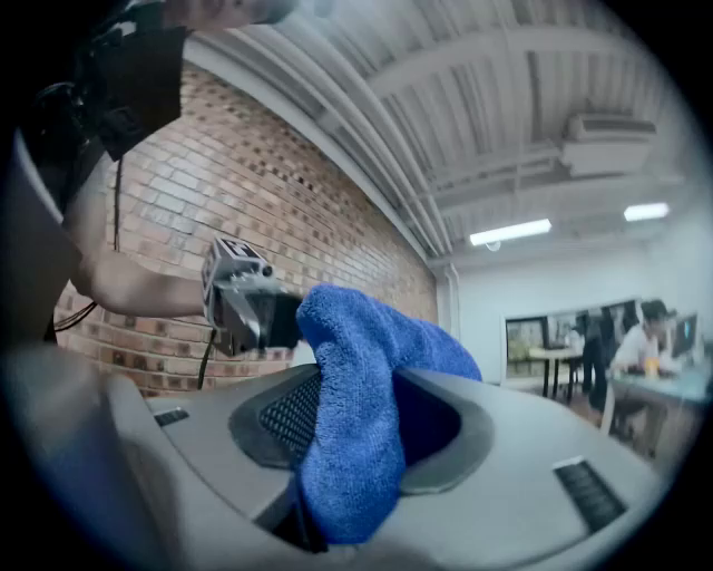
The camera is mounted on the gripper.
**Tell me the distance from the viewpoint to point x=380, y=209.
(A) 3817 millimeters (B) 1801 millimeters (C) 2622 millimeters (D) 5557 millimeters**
(B) 1801 millimeters

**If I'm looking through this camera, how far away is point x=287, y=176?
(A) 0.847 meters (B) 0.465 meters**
(A) 0.847 meters

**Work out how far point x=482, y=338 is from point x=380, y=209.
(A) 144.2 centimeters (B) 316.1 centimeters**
(B) 316.1 centimeters

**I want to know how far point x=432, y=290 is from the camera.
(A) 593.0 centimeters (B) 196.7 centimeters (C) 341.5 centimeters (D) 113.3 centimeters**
(C) 341.5 centimeters

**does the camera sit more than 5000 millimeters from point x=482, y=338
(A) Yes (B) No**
(B) No

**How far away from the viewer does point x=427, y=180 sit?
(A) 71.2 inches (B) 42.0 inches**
(A) 71.2 inches

